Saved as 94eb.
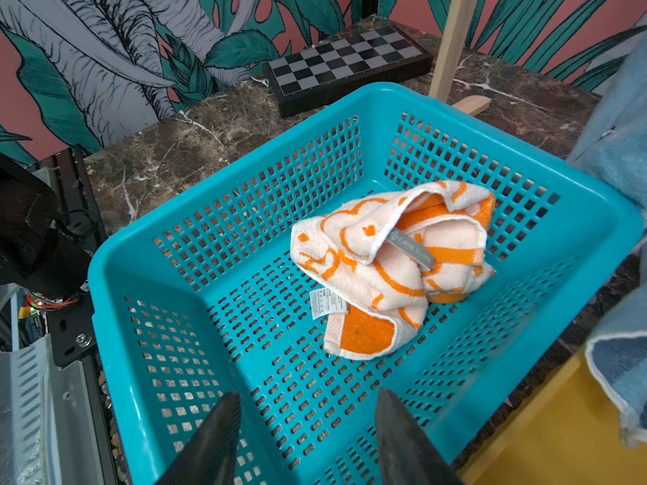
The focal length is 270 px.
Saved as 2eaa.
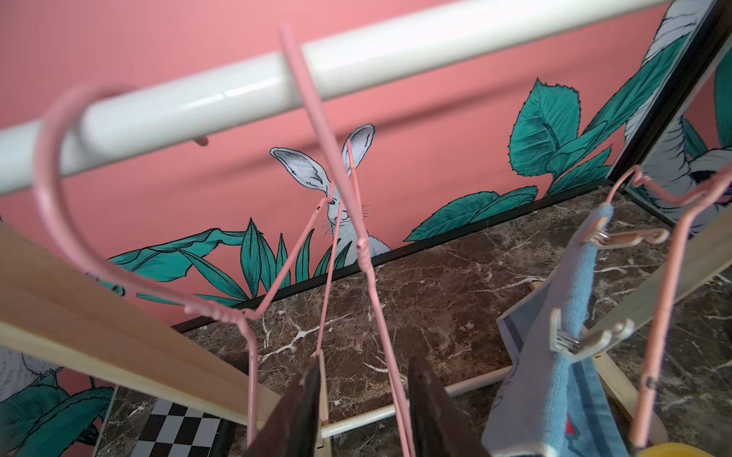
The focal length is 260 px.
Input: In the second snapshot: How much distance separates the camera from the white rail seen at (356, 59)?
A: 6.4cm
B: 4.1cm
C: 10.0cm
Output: A: 6.4cm
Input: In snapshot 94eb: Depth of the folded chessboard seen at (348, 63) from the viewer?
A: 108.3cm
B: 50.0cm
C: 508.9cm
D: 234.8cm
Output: B: 50.0cm
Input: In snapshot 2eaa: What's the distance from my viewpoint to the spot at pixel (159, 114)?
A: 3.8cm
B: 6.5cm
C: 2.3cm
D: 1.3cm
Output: B: 6.5cm
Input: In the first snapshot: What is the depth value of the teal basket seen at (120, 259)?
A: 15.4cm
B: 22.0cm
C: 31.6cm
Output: B: 22.0cm
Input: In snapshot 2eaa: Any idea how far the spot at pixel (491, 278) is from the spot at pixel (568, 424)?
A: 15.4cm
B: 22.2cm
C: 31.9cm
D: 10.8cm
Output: B: 22.2cm
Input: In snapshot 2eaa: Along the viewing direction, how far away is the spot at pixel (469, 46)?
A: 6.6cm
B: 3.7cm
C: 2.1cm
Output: A: 6.6cm
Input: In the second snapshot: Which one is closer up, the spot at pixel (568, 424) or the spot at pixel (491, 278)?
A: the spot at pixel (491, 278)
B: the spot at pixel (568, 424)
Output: B: the spot at pixel (568, 424)
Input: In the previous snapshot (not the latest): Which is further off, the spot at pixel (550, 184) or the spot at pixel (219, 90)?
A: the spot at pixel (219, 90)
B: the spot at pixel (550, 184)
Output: A: the spot at pixel (219, 90)
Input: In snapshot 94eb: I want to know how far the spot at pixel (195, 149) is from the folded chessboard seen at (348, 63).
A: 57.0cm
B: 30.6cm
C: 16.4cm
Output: B: 30.6cm
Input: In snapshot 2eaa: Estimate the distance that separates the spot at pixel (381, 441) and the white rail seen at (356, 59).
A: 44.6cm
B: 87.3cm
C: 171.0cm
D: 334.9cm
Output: A: 44.6cm
